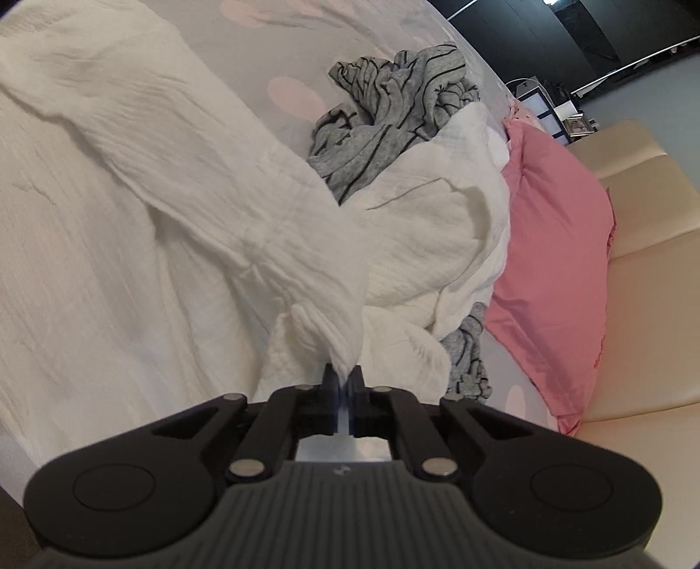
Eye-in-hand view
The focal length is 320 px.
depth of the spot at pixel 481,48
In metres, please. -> About 1.661 m.
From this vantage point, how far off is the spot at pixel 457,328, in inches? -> About 12.0 in.
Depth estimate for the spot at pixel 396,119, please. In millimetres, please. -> About 330 mm.
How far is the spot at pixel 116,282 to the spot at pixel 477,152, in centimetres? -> About 32.6 cm.
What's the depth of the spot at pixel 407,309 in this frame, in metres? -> About 0.266 m.
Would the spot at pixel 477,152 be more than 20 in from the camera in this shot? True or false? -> False.
